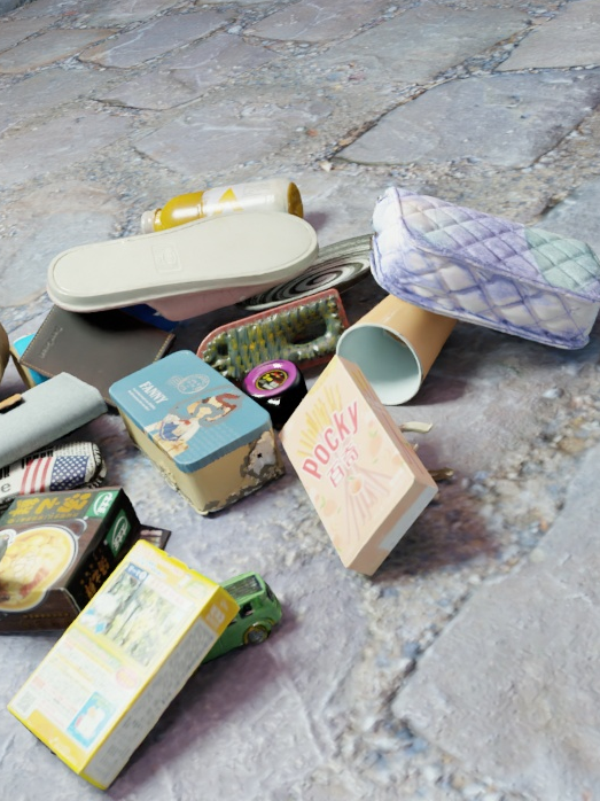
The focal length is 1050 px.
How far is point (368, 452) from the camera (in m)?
0.753
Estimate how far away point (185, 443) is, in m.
0.859
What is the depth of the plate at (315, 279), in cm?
105.8
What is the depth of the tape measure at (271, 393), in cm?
91.3
